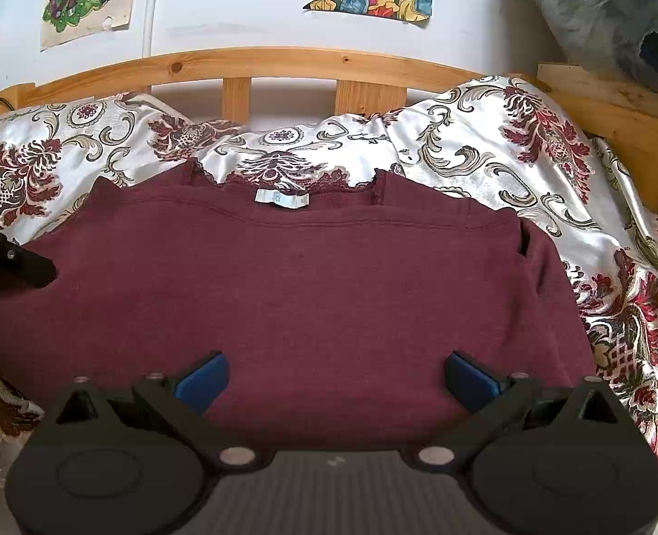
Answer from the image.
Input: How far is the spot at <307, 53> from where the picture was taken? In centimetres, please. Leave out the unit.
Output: 46.8
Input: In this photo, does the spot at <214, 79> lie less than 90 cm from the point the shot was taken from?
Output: Yes.
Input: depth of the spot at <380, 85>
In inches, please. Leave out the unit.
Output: 19.7
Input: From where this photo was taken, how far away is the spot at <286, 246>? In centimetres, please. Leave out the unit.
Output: 24.9
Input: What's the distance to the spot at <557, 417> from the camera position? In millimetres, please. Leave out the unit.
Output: 60
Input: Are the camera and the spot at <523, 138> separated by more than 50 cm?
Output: No.
